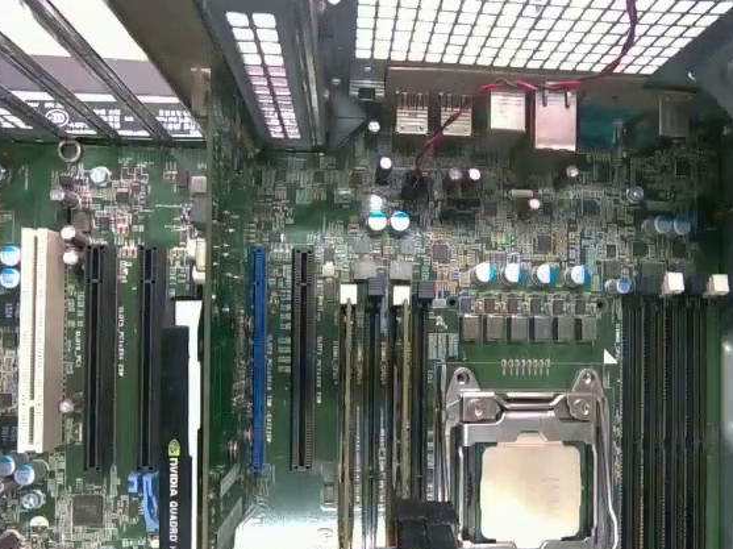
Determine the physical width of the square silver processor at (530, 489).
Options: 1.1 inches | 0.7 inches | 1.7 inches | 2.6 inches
1.7 inches
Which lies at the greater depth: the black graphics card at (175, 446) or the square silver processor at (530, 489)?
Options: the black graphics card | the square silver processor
the square silver processor
